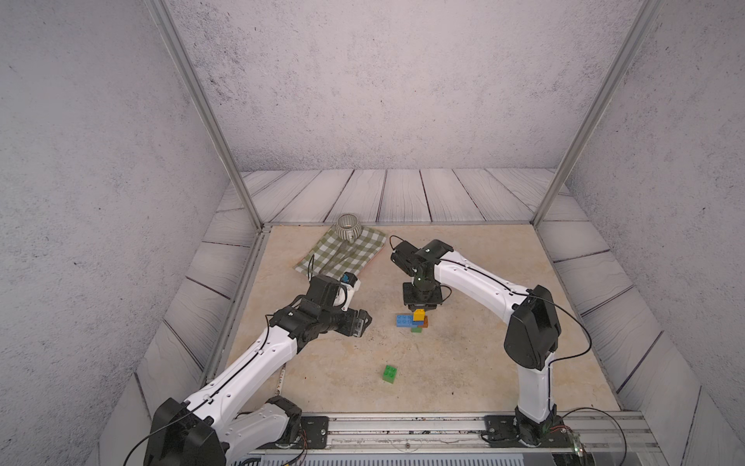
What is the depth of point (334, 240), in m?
1.166
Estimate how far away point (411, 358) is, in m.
0.875
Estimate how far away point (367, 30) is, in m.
0.761
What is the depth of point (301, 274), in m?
1.055
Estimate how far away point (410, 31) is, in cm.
76.6
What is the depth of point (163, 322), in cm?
72.9
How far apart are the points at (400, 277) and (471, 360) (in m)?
0.358
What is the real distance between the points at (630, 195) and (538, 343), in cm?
59.2
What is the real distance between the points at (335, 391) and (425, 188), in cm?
77.4
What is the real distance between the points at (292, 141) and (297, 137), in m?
0.026
